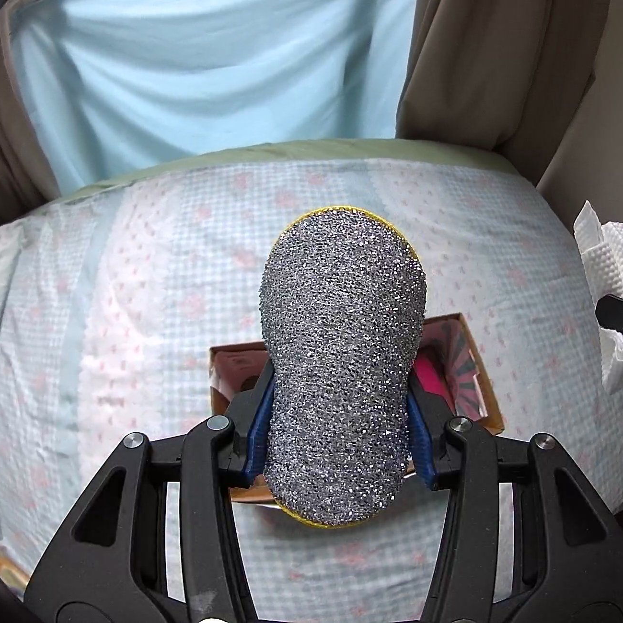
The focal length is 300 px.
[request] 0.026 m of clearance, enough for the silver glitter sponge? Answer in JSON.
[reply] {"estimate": false}
